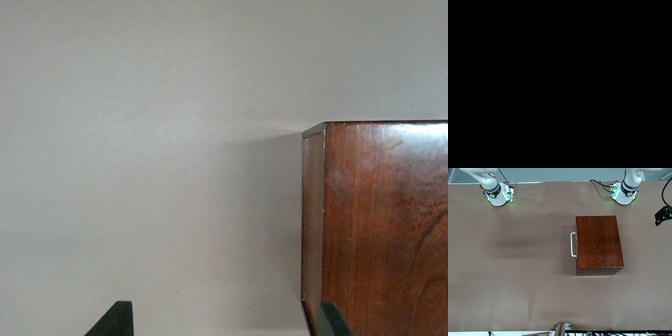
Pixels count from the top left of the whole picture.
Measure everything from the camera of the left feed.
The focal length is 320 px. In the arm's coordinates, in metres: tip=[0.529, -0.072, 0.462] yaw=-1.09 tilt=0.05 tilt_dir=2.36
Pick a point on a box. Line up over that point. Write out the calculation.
Box: pixel (405, 245)
Where the gripper would land: (252, 206)
Gap right in the picture ~ 0.205 m
Gap up in the picture ~ -0.028 m
Picture right, in the arm's axes = (cos(yaw), sin(yaw)) = (cos(-1.09), sin(-1.09)) = (0.462, -0.887)
Picture up, in the arm's axes = (-sin(yaw), cos(yaw)) = (0.887, 0.462)
Move = gap right * picture right + gap up * picture up = 0.205 * (0.462, -0.887) + (-0.028) * (0.887, 0.462) = (0.070, -0.195) m
New position = tip + move = (0.529, -0.072) + (0.070, -0.195) = (0.599, -0.267) m
Length of the move = sqrt(0.070**2 + (-0.195)**2) = 0.207 m
Lined up before moving (within 0.02 m)? 0.207 >= 0.02, so no
